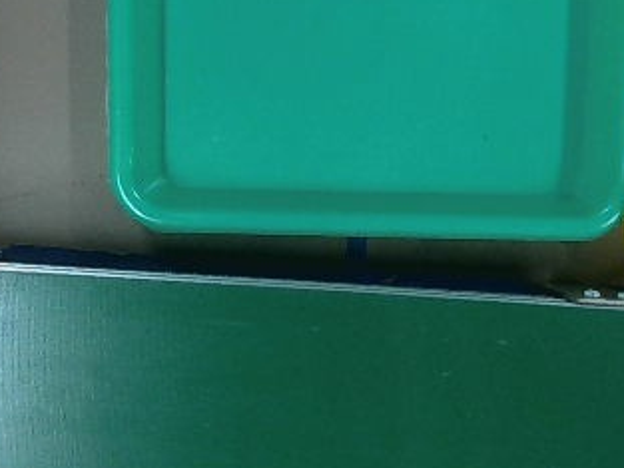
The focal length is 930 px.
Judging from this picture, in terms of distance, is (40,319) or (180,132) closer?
(40,319)

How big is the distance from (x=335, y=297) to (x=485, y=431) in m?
0.09

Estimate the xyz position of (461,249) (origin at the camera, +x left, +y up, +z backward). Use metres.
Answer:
(-0.076, -0.008, -0.471)

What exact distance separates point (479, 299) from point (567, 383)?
0.179 ft

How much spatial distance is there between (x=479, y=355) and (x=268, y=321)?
94mm

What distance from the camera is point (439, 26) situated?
0.46 metres

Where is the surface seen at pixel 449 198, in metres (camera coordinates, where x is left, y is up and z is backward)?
(-0.069, 0.018, -0.464)

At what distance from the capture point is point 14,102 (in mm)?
467

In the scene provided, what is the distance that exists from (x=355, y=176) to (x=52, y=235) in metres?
0.16

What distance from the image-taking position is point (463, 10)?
0.46 meters

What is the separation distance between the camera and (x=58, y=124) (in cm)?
46.8

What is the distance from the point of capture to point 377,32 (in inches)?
18.15

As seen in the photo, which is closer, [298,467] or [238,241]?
[298,467]

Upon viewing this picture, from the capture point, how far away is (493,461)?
1.339 ft

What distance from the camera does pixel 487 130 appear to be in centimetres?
46.4

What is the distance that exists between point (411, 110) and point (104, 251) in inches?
6.70

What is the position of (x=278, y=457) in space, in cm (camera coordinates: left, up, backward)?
(1.5, -10.0, -41.0)

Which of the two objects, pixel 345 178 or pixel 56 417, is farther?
pixel 345 178

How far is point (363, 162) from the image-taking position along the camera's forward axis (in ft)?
1.53

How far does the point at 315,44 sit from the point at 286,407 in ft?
0.59

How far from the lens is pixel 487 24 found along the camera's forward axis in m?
0.46
